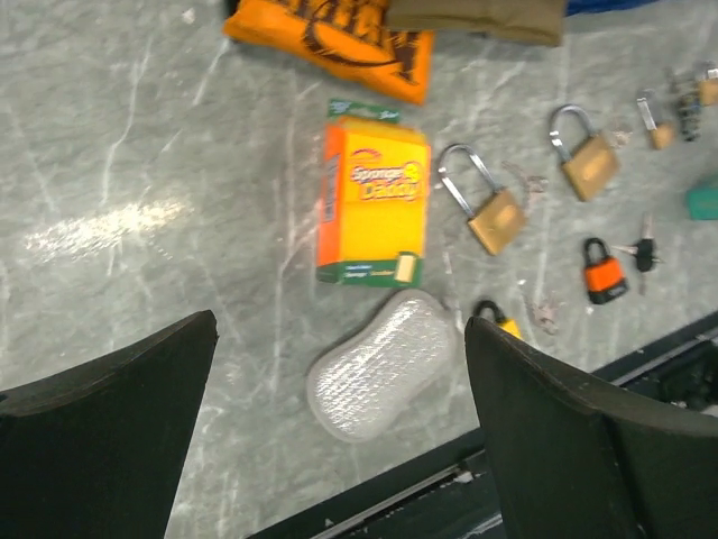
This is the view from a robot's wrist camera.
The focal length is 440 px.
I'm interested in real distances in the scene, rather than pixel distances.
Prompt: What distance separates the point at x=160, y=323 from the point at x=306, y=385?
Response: 0.132m

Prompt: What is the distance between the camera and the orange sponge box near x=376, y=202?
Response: 0.335m

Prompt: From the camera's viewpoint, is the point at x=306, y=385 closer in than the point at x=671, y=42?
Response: yep

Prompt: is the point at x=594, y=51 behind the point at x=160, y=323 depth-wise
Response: yep

